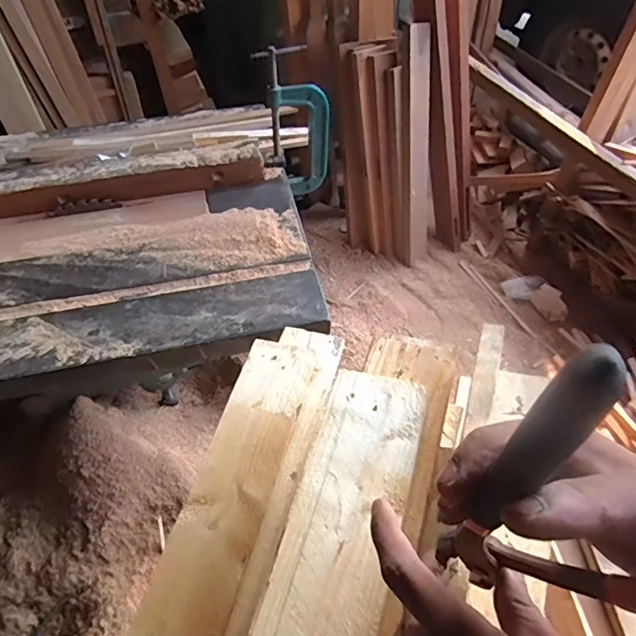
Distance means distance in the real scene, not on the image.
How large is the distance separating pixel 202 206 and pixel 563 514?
0.905m

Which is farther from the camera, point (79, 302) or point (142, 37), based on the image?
point (142, 37)

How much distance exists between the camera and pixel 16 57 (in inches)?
59.16

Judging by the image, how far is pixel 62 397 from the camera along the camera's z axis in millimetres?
1308

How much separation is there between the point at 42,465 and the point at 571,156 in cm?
179.5

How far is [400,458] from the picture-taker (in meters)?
0.338

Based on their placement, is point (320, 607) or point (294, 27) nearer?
point (320, 607)

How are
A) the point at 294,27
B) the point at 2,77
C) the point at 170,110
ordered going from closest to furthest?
the point at 2,77
the point at 294,27
the point at 170,110

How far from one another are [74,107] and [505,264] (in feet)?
5.482

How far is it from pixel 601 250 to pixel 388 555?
1.671 meters

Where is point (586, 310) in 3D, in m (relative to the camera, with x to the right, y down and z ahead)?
(0.915, -0.027, 1.667)

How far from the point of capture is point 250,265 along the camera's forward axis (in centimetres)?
84.0

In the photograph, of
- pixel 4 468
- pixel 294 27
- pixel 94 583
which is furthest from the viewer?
pixel 294 27

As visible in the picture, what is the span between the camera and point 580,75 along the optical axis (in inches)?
92.20

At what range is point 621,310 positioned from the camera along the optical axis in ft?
5.174

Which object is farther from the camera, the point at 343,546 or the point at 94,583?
the point at 94,583

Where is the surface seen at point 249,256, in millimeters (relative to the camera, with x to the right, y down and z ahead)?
(-119, -107, 851)

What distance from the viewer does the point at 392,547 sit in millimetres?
227

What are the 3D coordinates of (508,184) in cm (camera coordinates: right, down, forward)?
(79.0, -55.3, 202.5)

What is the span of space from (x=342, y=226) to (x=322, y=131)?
3.286 ft

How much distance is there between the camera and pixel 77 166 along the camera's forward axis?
37.79 inches

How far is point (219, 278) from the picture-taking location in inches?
32.37

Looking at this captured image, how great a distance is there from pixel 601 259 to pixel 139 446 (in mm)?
1495
